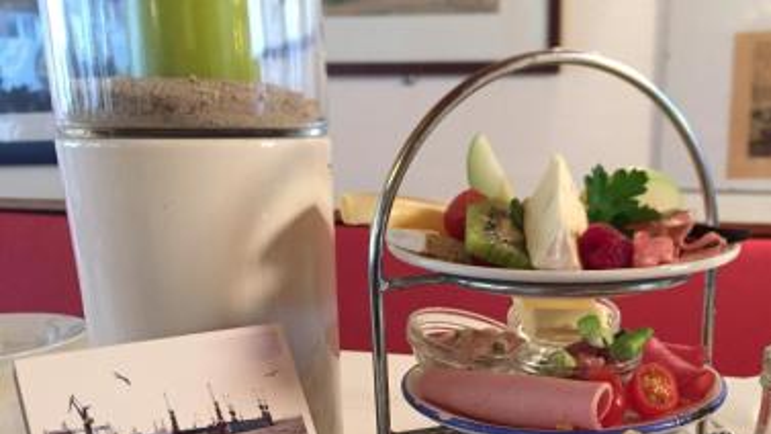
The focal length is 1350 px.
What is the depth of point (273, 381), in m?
0.744
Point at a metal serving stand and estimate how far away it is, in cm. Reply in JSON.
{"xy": [524, 287], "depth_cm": 78.9}
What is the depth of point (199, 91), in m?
0.774
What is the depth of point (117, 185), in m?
0.768
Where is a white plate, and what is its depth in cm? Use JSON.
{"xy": [563, 275], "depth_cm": 77.0}
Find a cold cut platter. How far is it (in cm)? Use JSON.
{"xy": [540, 408], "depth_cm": 80.0}
